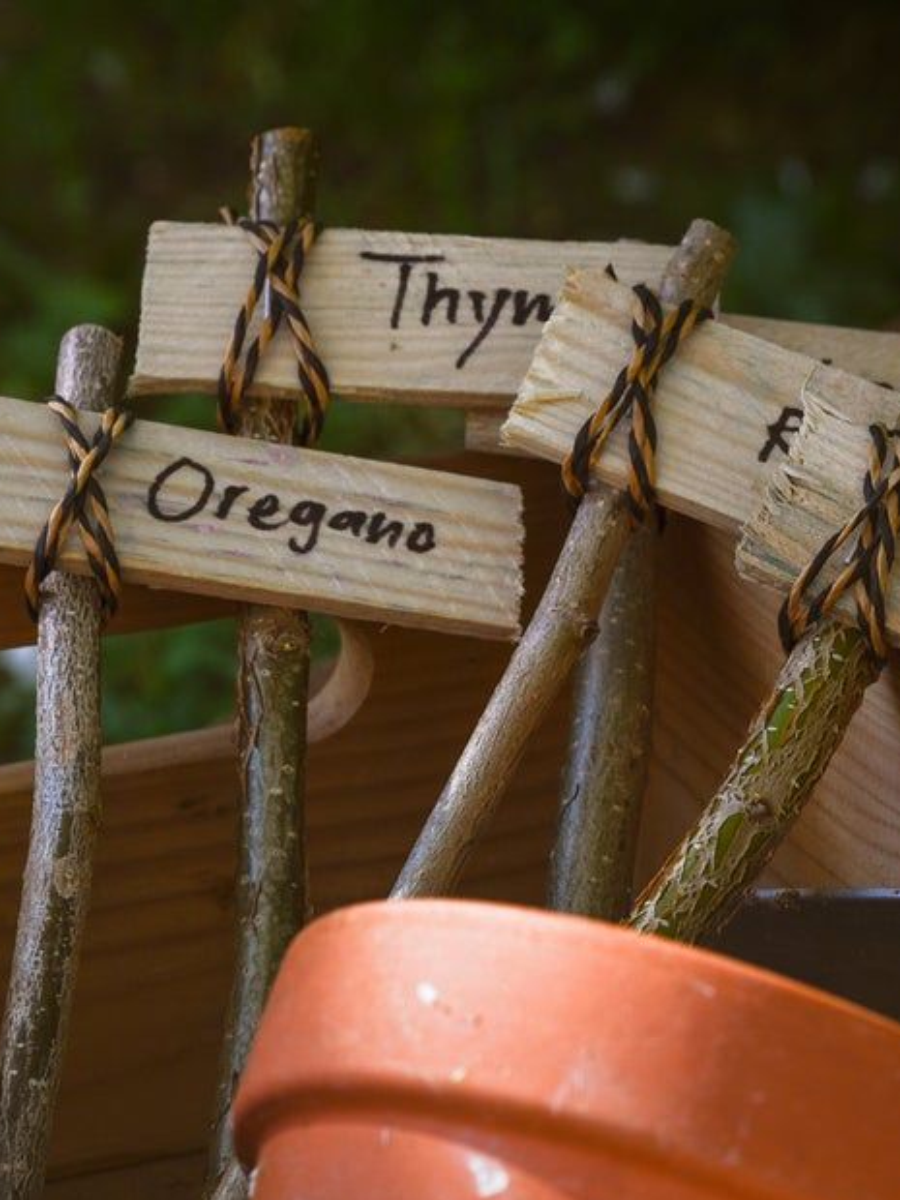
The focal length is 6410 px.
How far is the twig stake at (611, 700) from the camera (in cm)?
115.0
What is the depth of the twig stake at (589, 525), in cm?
111.1
